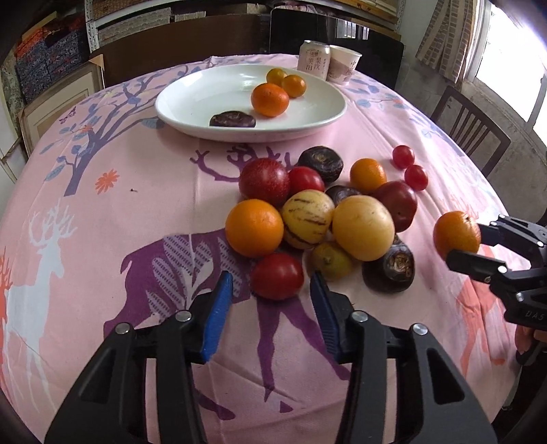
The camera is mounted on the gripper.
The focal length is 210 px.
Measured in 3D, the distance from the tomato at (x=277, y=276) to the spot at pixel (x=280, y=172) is 7.1 centimeters.
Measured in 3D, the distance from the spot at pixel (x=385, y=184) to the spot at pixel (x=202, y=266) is 15.1 centimeters.
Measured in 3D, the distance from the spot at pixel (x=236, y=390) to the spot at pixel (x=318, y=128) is 22.6 centimeters.
